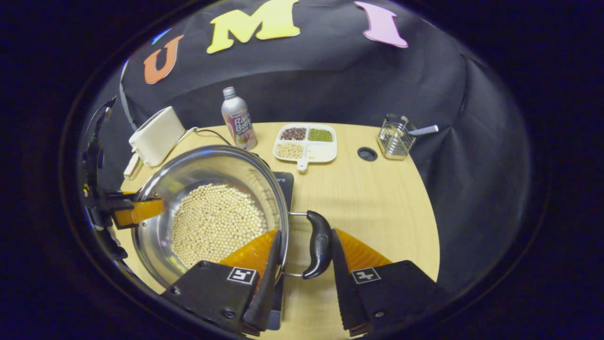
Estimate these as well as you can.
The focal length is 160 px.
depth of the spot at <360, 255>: 89 mm
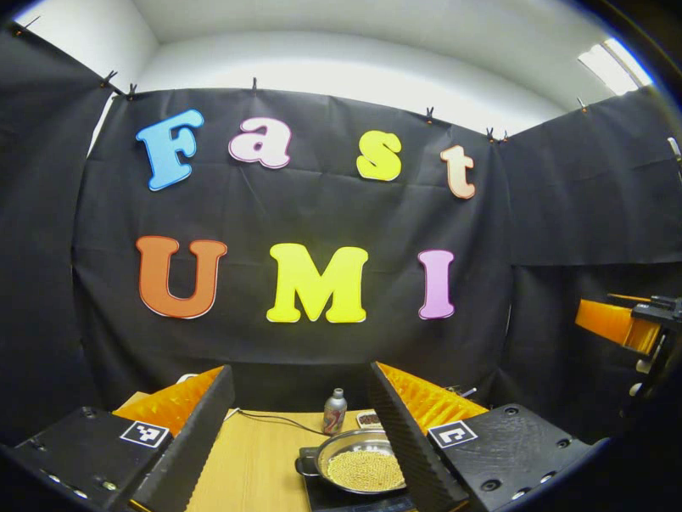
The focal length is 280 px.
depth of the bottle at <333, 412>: 624 mm
